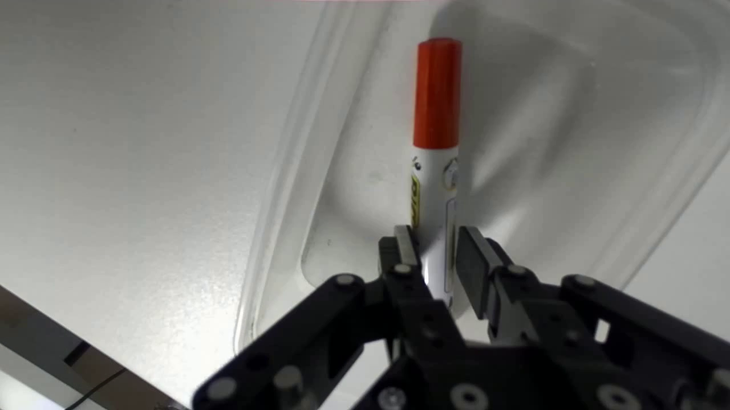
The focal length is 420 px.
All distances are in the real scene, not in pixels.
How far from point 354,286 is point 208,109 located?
0.102m

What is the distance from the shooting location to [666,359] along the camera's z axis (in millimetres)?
104

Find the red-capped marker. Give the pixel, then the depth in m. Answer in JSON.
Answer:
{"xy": [435, 171], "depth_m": 0.154}

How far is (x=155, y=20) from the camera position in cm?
15.8

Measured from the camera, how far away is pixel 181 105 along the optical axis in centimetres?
17.1

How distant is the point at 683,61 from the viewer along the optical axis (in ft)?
0.500

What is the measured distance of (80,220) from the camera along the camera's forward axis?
197mm

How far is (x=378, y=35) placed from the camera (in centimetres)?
15.5

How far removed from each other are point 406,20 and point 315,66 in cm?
3.8

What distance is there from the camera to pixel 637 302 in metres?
0.118

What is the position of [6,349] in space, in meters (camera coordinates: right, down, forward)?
(-0.414, 0.165, 0.482)

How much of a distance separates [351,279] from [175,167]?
10.7cm

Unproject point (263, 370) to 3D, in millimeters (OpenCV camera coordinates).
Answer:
(-22, 35, 88)

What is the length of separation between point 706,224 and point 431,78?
0.450 feet

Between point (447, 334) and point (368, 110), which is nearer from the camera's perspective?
point (447, 334)

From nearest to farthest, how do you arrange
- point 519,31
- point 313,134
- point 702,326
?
point 519,31 < point 313,134 < point 702,326

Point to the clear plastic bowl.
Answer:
(296, 188)

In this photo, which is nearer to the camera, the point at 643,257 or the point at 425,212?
the point at 425,212

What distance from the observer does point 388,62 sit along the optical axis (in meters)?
0.159
